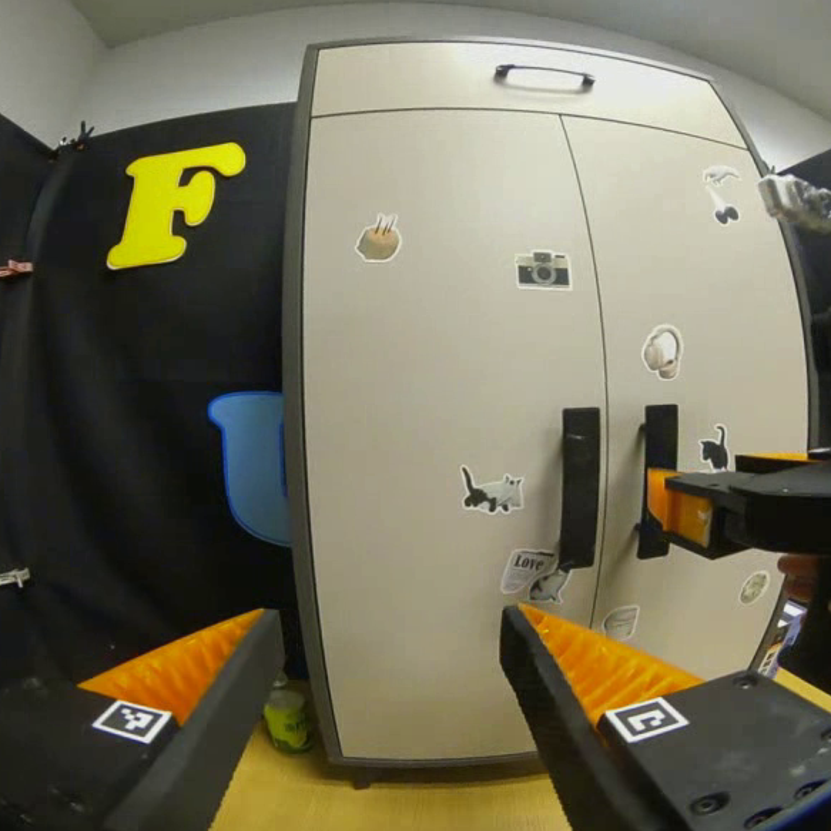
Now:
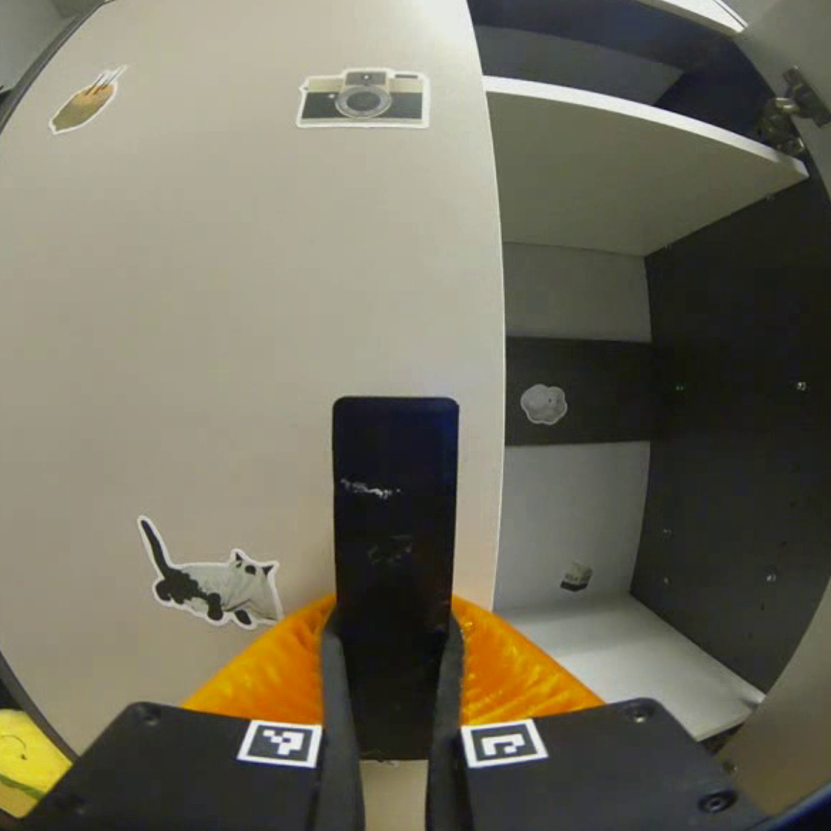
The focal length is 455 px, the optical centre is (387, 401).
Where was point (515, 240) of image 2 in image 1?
hidden
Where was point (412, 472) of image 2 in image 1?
[589, 431]
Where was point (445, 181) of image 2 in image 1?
[582, 317]
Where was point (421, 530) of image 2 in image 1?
[592, 450]
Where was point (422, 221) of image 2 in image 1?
[575, 337]
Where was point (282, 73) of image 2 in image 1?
[502, 249]
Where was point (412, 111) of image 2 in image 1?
[565, 280]
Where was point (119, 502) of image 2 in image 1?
[450, 459]
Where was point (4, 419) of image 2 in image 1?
[374, 426]
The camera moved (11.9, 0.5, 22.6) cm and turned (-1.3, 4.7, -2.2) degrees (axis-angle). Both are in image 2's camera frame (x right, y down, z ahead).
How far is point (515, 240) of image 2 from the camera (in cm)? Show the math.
Match in image 1: hidden, so can't triangulate
Estimated depth ~ 43.1 cm
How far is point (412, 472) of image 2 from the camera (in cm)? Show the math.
Match in image 1: (589, 431)
Lens distortion: too large to triangulate
Estimated depth ~ 10.7 cm
